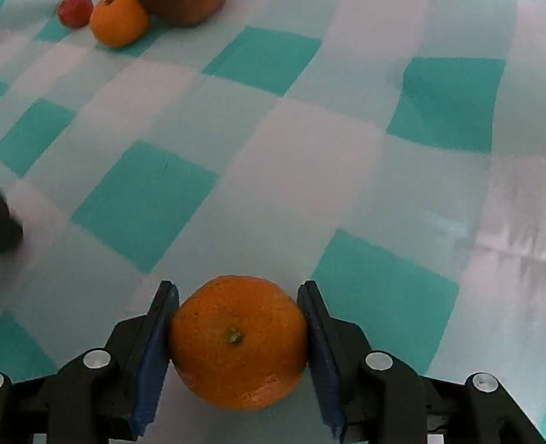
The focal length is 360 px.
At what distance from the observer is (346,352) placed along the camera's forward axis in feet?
0.28

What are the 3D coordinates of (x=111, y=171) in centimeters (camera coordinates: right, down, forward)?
(-8.2, -2.6, 17.0)

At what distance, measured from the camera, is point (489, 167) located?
13.5cm

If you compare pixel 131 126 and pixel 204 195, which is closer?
pixel 204 195

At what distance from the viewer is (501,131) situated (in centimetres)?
13.1

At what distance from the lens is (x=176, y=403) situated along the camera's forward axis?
0.12 metres

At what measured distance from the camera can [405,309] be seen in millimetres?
126

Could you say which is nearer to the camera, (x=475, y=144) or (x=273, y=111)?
(x=475, y=144)

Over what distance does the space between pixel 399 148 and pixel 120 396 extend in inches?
5.79

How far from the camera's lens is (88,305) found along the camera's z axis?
0.454 feet

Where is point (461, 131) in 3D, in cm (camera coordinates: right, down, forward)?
(8.9, -4.1, 15.0)

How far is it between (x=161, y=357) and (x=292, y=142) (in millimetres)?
113

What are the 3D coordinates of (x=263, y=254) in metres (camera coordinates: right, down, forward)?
(-0.004, 0.013, 0.143)

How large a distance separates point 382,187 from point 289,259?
0.168 ft

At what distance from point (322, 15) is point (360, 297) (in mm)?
176

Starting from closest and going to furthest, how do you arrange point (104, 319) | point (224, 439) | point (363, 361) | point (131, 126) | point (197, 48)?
1. point (363, 361)
2. point (224, 439)
3. point (104, 319)
4. point (131, 126)
5. point (197, 48)

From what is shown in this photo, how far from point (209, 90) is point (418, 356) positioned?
0.17 metres

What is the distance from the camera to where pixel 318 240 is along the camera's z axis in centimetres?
14.3

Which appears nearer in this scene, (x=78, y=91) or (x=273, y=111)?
(x=273, y=111)

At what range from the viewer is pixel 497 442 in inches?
2.08

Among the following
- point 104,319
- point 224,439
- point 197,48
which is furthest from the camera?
point 197,48

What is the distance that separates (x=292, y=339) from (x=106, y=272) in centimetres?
9.1

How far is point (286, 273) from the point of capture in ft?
0.45
